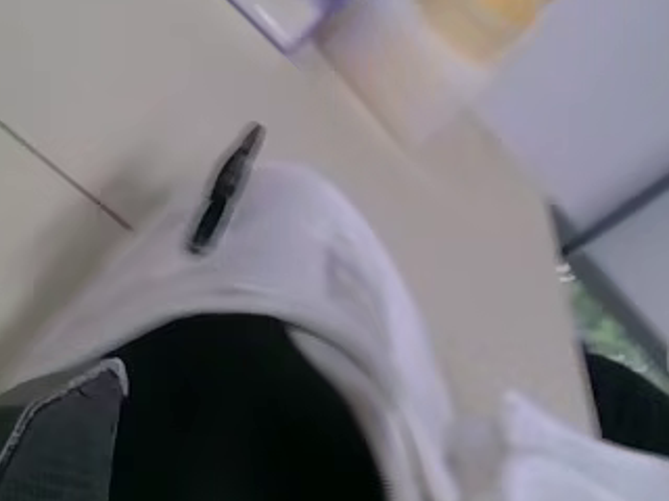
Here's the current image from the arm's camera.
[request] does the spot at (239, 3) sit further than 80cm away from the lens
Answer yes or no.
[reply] no
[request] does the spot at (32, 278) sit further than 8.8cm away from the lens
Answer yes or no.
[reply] yes
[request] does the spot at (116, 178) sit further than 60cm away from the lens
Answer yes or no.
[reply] no
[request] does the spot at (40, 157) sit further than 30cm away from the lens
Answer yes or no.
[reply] no
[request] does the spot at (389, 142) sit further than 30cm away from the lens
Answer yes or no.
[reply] yes
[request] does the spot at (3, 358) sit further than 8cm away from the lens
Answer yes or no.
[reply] yes
